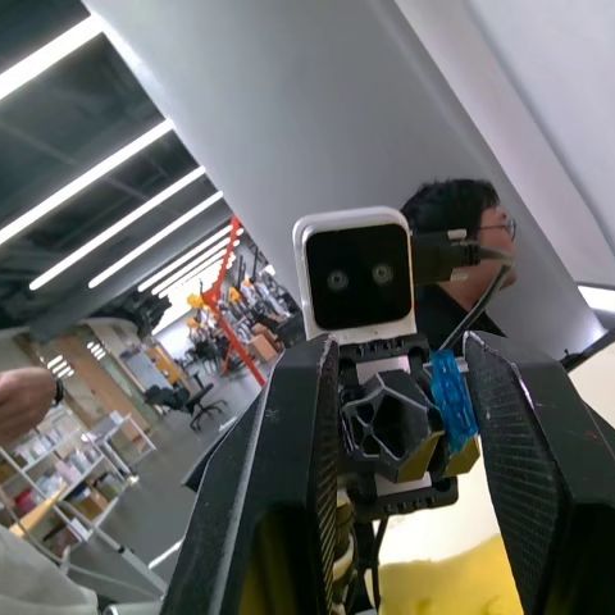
Can you estimate how long the blue blade fuse is? Use millimetres. A rough figure will do.
Answer:
21
distance from camera to the blue blade fuse? Use millimetres. A rough figure will do.
Answer:
102
